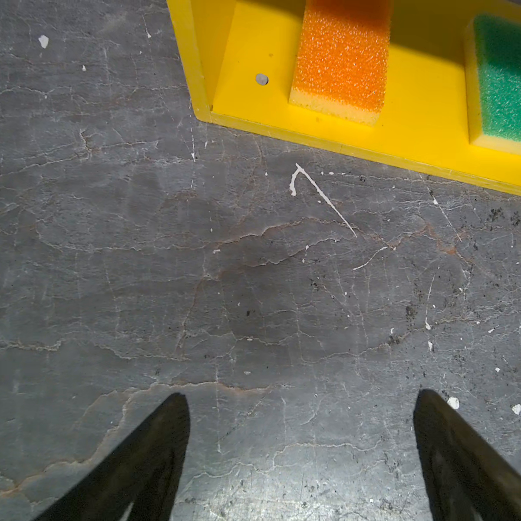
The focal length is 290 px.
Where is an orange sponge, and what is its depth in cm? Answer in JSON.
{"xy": [339, 78], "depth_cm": 21.4}
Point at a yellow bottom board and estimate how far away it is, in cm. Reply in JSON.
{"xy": [417, 138], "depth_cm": 23.6}
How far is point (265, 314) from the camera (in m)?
0.195
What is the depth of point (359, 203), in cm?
22.7
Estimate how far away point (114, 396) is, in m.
0.169
